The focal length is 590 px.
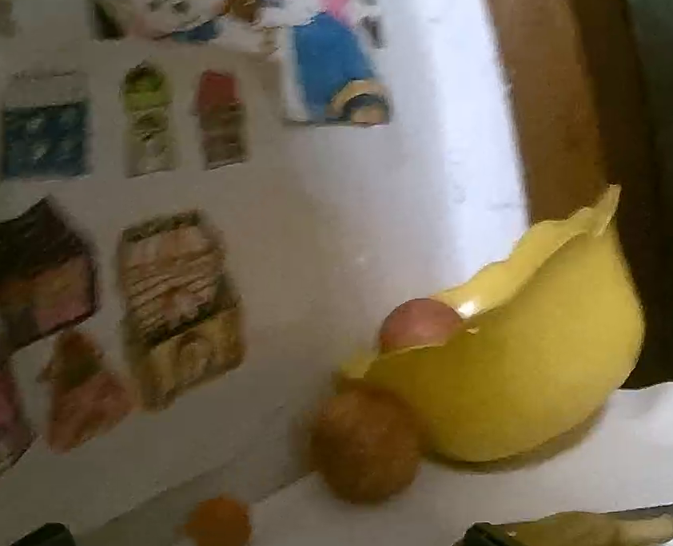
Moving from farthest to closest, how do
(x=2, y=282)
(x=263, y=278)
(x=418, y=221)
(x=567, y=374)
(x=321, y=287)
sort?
(x=418, y=221) > (x=321, y=287) > (x=263, y=278) > (x=567, y=374) > (x=2, y=282)

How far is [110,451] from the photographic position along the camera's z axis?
0.932 feet

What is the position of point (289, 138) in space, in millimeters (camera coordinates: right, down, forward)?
(-30, -92, 403)

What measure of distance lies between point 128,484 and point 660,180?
2.098 feet

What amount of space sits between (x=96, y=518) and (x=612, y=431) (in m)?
0.34

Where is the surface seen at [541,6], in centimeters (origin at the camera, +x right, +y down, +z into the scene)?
(18.1, -23.9, 46.8)

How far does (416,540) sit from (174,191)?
0.769 ft

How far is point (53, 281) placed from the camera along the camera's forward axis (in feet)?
0.89

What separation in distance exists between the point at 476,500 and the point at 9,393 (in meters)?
0.26

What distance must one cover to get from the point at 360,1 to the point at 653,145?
38.2cm

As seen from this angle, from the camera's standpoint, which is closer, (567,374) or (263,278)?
(567,374)

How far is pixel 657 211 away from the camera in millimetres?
626

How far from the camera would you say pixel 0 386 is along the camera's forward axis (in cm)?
24.7

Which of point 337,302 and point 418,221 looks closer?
point 337,302

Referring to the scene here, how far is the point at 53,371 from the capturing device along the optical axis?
26.7 centimetres

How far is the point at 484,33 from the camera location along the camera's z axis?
512 millimetres

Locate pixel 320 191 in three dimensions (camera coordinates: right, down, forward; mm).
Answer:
(-10, -58, 424)

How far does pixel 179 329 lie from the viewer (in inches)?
12.84

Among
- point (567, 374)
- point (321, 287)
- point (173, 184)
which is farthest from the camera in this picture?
point (321, 287)

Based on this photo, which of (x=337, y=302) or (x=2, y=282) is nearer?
(x=2, y=282)

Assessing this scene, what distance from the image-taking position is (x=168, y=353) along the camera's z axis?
31.8 cm

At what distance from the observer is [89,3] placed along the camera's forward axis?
11.71 inches

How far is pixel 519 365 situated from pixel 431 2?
38.7cm
